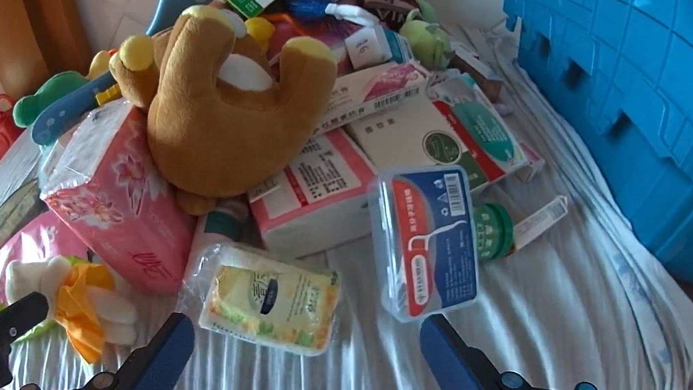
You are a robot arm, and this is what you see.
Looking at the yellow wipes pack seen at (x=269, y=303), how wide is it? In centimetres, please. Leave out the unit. 4.7
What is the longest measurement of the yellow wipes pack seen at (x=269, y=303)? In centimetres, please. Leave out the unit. 7.1
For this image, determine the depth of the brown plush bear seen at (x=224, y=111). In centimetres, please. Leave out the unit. 13.7
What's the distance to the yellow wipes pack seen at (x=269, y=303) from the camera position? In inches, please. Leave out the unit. 6.4
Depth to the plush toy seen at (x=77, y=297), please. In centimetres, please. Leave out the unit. 14.0
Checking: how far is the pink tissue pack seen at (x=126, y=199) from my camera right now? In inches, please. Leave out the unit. 5.3
